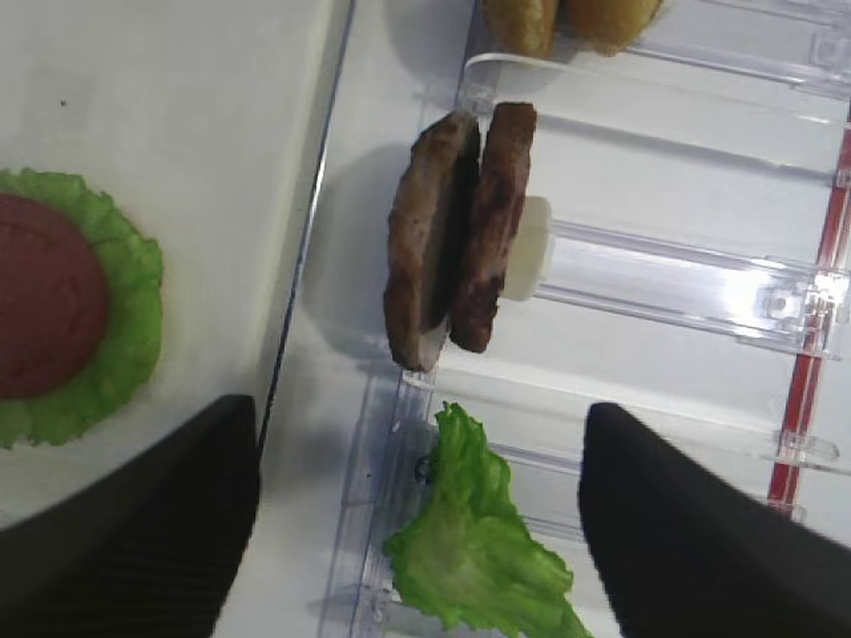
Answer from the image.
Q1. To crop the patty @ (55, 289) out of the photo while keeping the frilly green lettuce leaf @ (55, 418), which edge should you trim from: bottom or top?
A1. top

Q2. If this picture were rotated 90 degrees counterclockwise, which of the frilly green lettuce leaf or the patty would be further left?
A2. the patty

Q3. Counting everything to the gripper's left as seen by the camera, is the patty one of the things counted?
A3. yes

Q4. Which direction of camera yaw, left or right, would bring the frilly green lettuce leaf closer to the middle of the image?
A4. left

